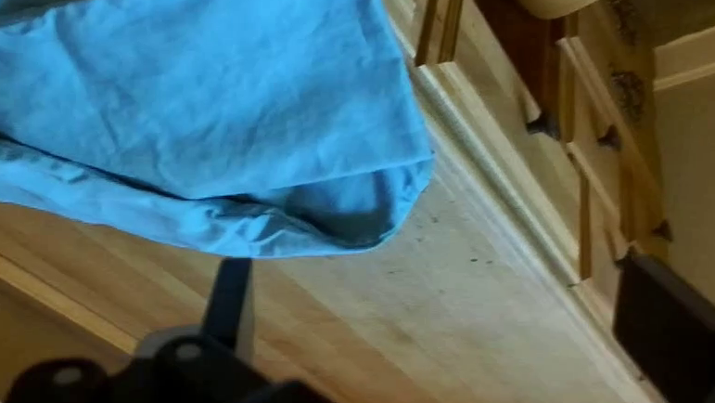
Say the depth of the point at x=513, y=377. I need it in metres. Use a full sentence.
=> The camera is separated from the point at x=513, y=377 by 0.646 m.
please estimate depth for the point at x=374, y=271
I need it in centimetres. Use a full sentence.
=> Along the camera's viewing axis, the point at x=374, y=271 is 53.7 cm out.
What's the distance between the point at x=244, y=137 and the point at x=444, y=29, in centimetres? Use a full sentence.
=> The distance from the point at x=244, y=137 to the point at x=444, y=29 is 15.2 cm.
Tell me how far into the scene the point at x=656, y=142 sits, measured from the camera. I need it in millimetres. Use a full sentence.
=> The z-distance from the camera to the point at x=656, y=142 is 1087 mm.
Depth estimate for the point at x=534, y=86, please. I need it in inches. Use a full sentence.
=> The point at x=534, y=86 lies at roughly 24.5 in from the camera.
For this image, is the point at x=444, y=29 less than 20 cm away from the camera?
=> No.
